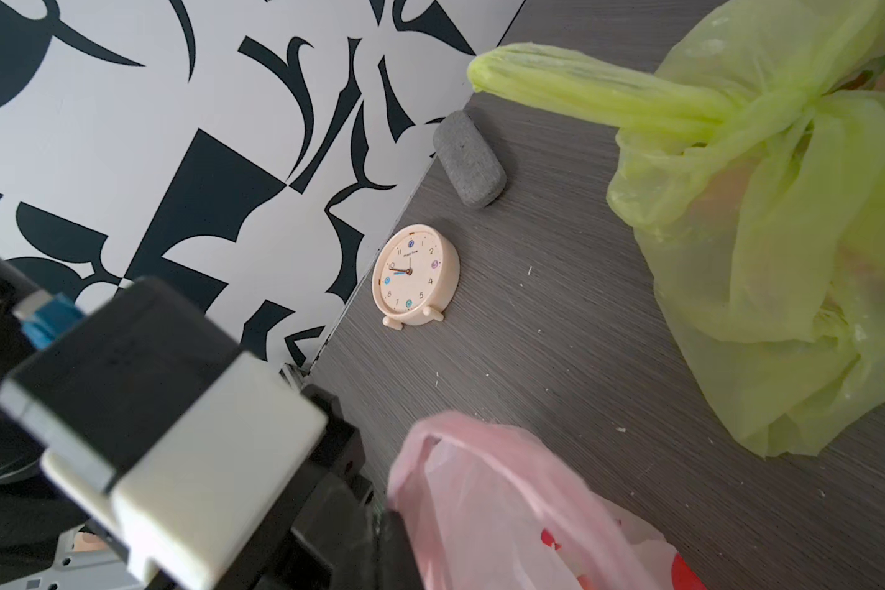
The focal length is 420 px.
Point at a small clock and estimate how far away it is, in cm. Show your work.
Pixel: (414, 276)
Edges: (405, 228), (425, 322)
Size in pixels = sqrt((425 - 405)^2 + (322 - 228)^2) = 96 px
Actual size ≈ 13.1 cm
Distance from the camera = focal length * actual size / size in pixels = 420 * 13.1 / 96 = 57.3 cm
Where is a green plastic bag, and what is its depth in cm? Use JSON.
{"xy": [829, 266], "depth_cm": 18.6}
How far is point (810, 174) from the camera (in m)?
0.18
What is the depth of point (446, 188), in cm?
60.3
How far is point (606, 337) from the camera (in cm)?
39.4
